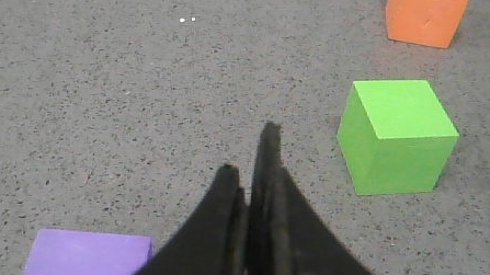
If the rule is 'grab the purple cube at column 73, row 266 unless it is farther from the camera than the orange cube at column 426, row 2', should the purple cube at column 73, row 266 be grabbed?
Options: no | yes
yes
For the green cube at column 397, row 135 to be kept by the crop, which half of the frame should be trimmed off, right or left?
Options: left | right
left
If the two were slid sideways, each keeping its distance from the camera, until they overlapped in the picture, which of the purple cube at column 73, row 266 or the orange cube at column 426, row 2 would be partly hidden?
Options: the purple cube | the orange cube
the orange cube
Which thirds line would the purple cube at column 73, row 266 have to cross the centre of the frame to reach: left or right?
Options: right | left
right
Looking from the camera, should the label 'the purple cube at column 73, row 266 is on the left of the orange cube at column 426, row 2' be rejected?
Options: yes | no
no
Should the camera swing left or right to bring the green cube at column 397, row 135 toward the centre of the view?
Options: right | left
right
